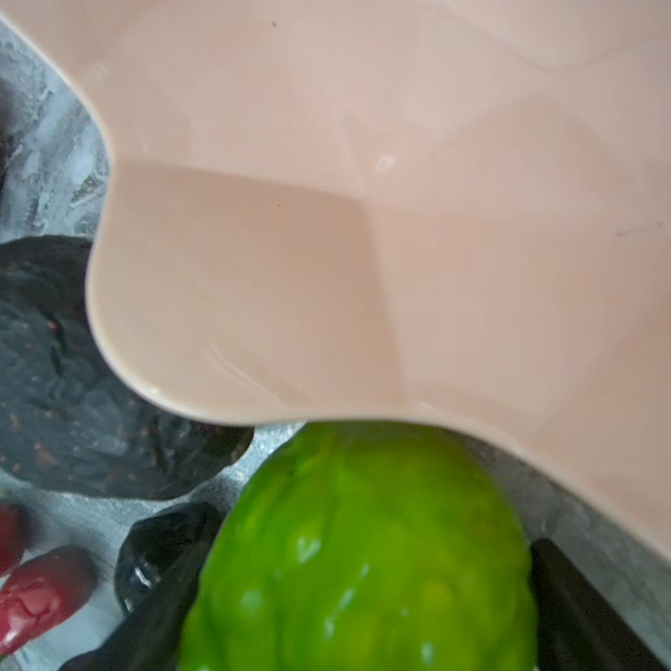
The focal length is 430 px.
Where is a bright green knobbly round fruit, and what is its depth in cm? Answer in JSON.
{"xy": [358, 542], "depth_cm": 6.6}
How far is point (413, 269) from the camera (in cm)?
8.1
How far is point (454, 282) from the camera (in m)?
0.079
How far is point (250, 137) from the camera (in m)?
0.089
